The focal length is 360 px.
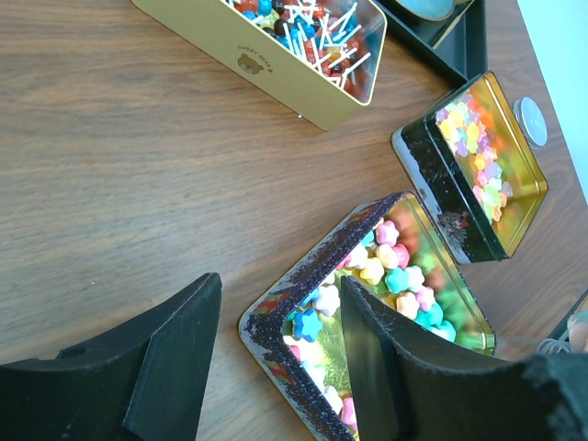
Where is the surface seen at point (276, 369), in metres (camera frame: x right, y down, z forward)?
(-0.015, 0.093, 0.228)

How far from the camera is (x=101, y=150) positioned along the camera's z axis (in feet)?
0.71

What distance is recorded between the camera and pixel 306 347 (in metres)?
0.26

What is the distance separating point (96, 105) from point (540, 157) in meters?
0.65

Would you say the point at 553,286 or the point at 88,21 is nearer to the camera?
the point at 88,21

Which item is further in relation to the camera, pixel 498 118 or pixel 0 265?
pixel 498 118

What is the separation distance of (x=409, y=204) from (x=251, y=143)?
5.49 inches

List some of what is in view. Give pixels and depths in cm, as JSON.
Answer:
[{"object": "star-candy tin", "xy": [277, 325], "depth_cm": 20.5}]

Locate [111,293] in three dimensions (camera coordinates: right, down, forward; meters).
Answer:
(-0.109, 0.041, 0.206)

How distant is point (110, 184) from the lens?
0.22 meters

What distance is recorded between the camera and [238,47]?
10.23 inches

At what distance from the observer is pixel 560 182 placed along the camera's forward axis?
24.63 inches

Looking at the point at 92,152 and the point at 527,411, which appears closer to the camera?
the point at 527,411

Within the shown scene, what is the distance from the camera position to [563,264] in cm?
56.7

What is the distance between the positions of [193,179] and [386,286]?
0.619 ft

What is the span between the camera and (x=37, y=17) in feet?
0.70

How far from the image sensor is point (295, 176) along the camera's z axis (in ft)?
0.97

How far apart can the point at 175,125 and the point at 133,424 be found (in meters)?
0.22
